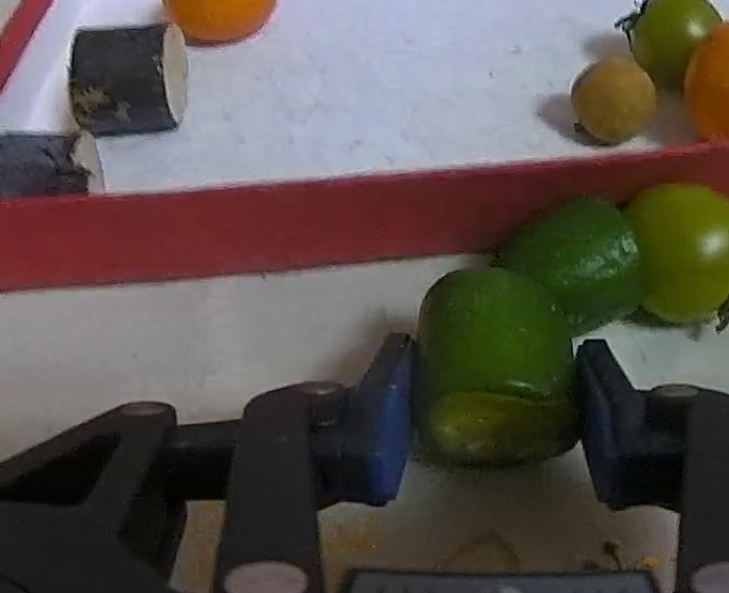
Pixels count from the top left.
What's the length of the vector from point 616,339 to point 219,60, in millimeters? A rough figure will do. 176
How far is point 152,187 from me, looking through this camera, in millimeters? A rough figure will do. 233
Compared with point 438,370, is point 88,114 farther from the camera? yes
Checking: how far is point 88,114 from point 373,178, in millimeters? A rough figure will do. 108
Along the viewing direction, how far away is point 219,60, in millimeters? A rough figure will do. 278
what is distance of point 373,178 to the camera
[millimeters] A rough figure will do. 182
please estimate depth for point 616,339
[millimeters] A rough figure will do. 184
